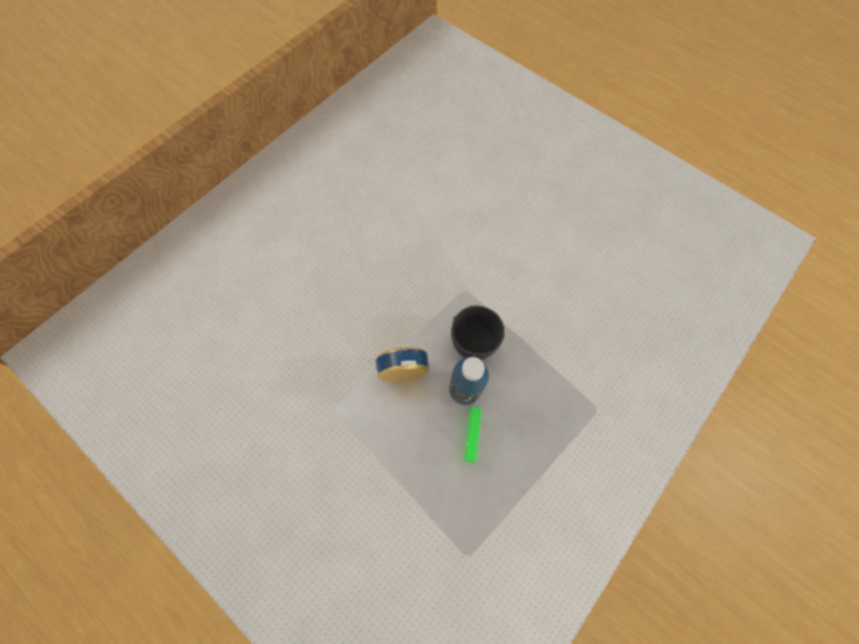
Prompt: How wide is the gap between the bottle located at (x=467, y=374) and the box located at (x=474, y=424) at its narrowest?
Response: approximately 9 mm

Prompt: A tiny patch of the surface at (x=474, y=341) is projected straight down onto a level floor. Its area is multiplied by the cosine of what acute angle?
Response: approximately 0°

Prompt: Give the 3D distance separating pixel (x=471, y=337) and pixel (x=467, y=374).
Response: approximately 161 mm

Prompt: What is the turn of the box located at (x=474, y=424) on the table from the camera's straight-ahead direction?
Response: approximately 6°

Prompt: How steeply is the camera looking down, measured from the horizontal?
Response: approximately 69°

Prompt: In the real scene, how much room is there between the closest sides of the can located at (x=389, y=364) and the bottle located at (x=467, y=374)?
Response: approximately 36 mm

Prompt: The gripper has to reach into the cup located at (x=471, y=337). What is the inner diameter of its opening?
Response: approximately 80 mm

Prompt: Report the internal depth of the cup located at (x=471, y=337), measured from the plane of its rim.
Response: approximately 57 mm

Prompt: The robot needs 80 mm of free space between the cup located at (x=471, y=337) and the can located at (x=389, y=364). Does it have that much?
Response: no

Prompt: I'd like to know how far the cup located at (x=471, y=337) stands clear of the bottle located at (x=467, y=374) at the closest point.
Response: approximately 13 mm

